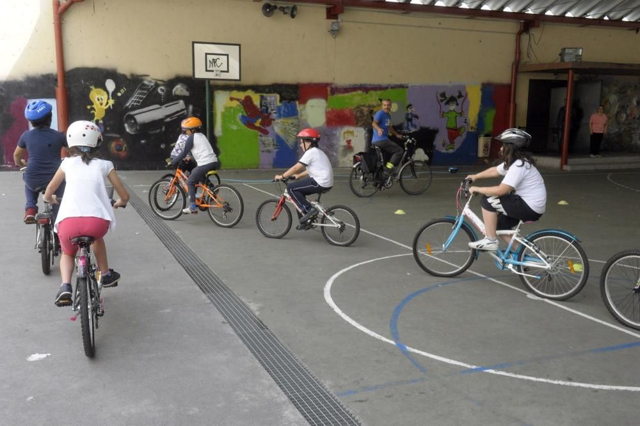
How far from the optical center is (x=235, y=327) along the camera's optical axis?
4809mm

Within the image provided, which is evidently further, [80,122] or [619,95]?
[619,95]

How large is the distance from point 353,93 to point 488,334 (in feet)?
43.6

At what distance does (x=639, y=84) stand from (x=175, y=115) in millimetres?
16439

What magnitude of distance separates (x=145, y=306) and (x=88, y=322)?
4.17ft

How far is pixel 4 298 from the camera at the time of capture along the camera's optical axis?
5.39 meters

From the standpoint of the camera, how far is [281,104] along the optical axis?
16.4m

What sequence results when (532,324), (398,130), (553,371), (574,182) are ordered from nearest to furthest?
(553,371)
(532,324)
(574,182)
(398,130)

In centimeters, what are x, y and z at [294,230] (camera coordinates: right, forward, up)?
(-39, 860, -26)

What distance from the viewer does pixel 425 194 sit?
12.3m

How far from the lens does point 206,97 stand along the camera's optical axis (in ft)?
50.8

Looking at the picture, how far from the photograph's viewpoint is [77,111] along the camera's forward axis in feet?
47.8

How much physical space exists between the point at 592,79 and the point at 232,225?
16.9 m

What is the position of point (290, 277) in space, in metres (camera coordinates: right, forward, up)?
(-0.32, 6.25, -0.70)

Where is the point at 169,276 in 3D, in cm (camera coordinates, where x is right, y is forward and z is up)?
(-162, 620, -68)

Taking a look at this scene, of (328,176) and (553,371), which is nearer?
(553,371)

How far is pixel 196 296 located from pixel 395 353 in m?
2.15

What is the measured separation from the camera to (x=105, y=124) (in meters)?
14.8

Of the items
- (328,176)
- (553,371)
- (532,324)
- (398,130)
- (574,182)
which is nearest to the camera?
(553,371)

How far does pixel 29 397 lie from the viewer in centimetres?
358

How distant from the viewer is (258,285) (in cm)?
595

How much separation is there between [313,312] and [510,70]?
1625 centimetres

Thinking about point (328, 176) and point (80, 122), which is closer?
point (80, 122)
